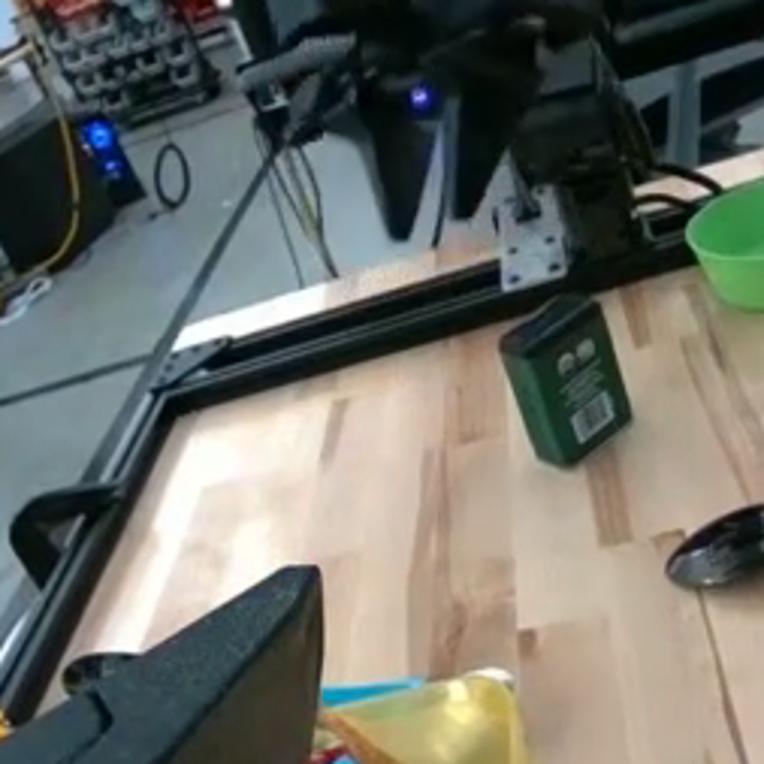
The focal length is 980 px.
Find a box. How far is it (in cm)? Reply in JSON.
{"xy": [566, 375], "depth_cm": 53.7}
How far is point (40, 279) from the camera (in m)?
4.601
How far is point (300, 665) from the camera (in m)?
0.095
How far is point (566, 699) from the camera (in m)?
0.420
